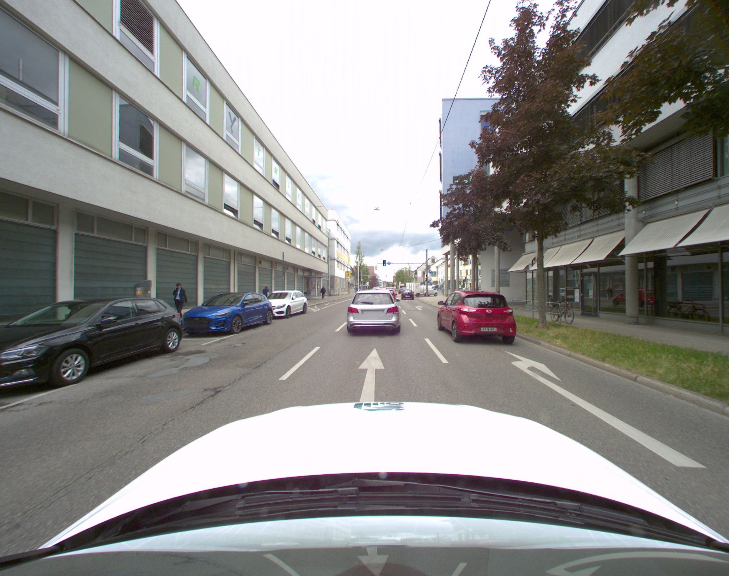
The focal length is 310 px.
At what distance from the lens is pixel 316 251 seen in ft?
132

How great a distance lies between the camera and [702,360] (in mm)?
5279

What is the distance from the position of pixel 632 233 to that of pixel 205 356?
1558 cm

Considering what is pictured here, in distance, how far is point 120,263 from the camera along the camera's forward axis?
459 inches

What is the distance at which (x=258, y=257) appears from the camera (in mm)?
23724

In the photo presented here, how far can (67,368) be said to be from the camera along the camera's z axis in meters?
5.31

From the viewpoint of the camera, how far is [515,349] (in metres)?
7.70

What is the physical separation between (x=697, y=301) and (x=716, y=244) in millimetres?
7534

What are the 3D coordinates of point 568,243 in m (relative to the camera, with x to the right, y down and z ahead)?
(11.57, -2.51, 17.05)

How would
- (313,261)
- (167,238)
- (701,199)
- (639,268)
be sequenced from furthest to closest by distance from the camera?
(313,261), (167,238), (639,268), (701,199)

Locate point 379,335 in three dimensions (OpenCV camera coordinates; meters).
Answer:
(0.48, 1.49, 9.74)

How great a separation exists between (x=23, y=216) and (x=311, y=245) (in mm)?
29157

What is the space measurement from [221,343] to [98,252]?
5773 millimetres

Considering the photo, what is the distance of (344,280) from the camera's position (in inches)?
2585

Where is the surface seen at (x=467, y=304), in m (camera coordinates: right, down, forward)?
(2.78, 0.45, 8.20)

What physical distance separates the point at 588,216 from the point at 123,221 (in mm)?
21200

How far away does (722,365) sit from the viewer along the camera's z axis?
5.03 meters

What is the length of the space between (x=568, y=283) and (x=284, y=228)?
22.9 meters

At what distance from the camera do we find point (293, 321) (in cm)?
1491

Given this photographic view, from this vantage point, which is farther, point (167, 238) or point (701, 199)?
point (167, 238)

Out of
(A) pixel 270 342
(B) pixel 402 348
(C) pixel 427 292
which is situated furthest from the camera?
(C) pixel 427 292

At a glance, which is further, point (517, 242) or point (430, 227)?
point (517, 242)

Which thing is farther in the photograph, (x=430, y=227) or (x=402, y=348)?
(x=430, y=227)
